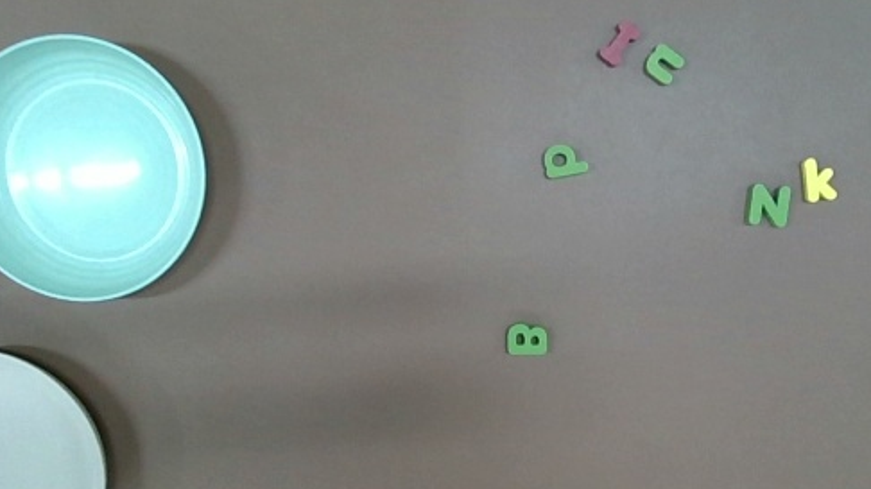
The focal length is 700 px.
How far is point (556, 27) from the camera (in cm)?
52.4
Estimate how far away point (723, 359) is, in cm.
55.5
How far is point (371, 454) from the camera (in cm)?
57.0
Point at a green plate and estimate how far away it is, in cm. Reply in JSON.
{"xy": [74, 151], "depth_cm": 53.7}
